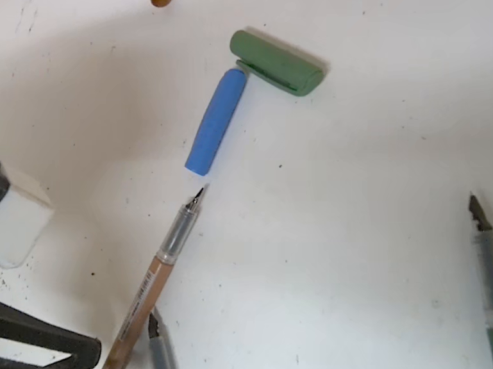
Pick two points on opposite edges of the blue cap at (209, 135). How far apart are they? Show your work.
Physical size ≈ 5.9 cm
Edges: (193, 172), (238, 69)
Size in pixels = √((238 - 193)² + (172 - 69)²) = 112 px
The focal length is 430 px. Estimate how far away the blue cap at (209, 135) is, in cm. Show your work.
Depth = focal length · physical size / size in pixels = 430 · 5.9 / 112 = 22.7 cm
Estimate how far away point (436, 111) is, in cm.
18.3
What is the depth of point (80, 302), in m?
0.288
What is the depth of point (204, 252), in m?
0.237
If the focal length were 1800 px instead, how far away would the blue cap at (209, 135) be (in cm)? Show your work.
Depth = focal length · physical size / size in pixels = 1800 · 5.9 / 112 = 94.8 cm
